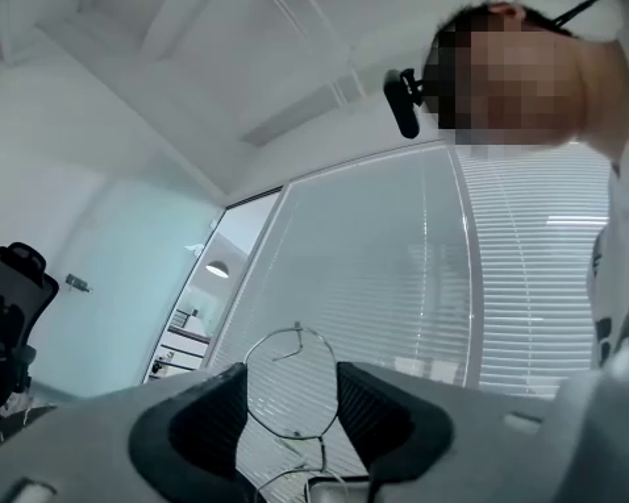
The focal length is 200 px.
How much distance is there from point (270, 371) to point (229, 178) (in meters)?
2.373

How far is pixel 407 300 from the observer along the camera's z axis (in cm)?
64.9

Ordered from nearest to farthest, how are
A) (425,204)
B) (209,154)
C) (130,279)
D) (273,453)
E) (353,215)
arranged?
1. (273,453)
2. (425,204)
3. (353,215)
4. (130,279)
5. (209,154)

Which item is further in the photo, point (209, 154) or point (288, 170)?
point (209, 154)

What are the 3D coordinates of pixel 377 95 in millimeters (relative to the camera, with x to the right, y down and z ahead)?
(734, -1781, 1963)

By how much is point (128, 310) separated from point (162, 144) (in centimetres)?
168.2

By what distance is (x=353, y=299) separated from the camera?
75.1 cm

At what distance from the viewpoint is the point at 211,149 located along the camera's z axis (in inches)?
85.38

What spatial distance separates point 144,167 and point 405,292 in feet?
7.571

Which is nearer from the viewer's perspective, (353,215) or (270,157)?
(353,215)

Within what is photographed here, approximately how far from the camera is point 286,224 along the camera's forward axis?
4.186 feet

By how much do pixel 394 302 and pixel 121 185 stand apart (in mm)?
2236

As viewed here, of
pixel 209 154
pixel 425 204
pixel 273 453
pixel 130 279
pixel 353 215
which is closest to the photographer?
pixel 273 453

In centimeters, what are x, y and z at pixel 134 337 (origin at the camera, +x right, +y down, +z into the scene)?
(-161.2, 75.1, 127.3)

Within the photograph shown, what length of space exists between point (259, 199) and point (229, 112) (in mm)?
1665

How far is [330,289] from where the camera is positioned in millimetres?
829

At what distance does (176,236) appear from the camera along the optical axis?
5.657 ft

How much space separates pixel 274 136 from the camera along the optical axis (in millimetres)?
2715

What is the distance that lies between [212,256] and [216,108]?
207.3cm

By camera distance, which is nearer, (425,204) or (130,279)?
(425,204)

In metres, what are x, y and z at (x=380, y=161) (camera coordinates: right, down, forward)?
(0.417, -0.565, 1.185)

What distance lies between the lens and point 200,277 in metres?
2.516

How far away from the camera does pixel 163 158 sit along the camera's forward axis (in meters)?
1.628
